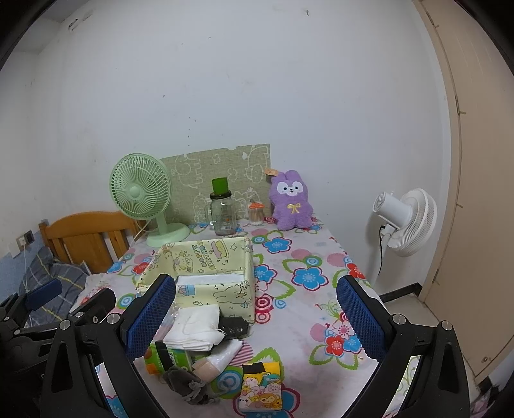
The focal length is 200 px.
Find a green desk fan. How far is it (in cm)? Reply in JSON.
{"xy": [140, 182], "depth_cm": 49.7}
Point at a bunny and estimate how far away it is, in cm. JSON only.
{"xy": [293, 211], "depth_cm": 63.2}
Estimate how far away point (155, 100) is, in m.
0.60
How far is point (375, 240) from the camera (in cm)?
85.3
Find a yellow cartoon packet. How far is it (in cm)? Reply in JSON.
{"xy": [261, 391], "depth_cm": 17.5}
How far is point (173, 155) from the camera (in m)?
0.69
